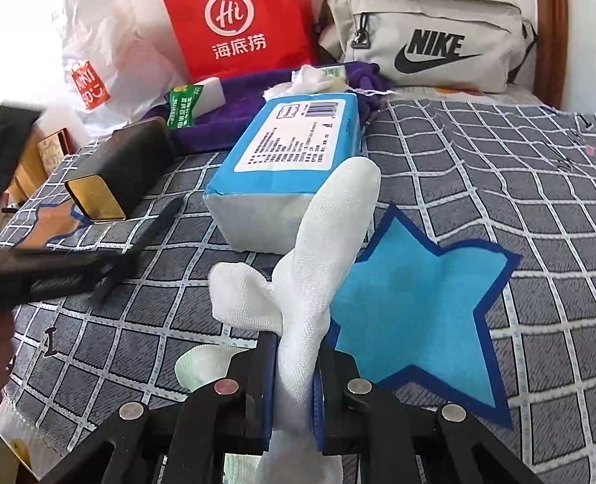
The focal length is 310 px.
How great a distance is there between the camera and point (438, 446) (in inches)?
2.22

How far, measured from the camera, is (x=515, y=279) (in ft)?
0.508

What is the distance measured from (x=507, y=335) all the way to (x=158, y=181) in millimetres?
353

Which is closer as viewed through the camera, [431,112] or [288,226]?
[288,226]

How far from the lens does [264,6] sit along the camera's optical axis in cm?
37.7

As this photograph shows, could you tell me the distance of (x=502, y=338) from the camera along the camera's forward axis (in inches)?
5.29

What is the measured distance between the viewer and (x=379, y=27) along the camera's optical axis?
0.370 m

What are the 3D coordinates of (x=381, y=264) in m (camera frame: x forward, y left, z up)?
(0.188, -0.052, -0.014)

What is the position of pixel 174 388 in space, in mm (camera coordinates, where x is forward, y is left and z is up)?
(153, 72, -85)

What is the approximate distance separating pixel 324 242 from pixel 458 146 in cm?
23.9

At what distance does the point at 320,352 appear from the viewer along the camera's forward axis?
0.327 feet

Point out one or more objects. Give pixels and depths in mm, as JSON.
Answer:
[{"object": "white sock", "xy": [316, 289], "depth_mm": 107}, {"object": "tissue pack", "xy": [287, 159], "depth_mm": 191}, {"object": "purple towel", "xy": [231, 109], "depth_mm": 432}, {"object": "pale green sock", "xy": [200, 364], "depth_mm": 130}]

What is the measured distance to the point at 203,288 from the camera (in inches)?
7.87

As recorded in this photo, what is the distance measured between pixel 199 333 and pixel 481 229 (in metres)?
0.194

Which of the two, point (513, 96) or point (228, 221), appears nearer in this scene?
point (228, 221)

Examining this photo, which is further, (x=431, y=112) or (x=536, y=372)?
(x=431, y=112)

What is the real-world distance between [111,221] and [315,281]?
0.911 ft

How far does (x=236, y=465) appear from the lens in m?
0.095
